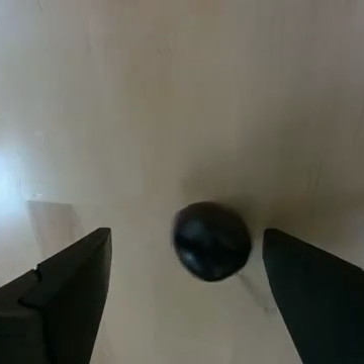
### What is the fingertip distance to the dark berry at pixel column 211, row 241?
0.8 cm.

